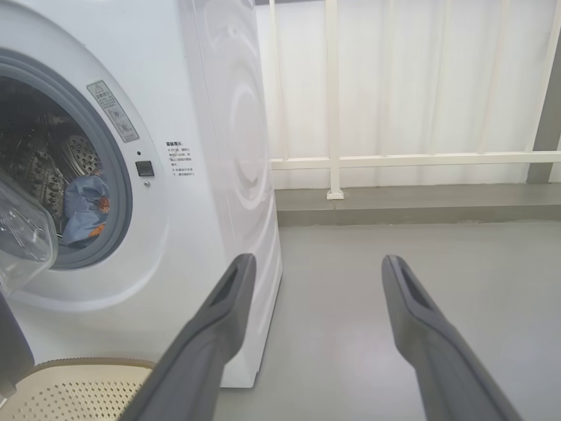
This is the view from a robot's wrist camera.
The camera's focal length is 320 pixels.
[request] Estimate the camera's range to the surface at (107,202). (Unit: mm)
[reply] Roughly 627 mm.
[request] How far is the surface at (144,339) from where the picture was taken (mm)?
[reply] Looks like 586 mm.
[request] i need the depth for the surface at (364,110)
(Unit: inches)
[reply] Estimated at 51.3 in.
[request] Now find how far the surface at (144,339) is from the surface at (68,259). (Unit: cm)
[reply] That's roughly 19.0 cm.
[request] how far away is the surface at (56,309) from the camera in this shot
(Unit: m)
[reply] About 0.585 m.
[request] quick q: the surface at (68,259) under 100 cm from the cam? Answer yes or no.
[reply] yes
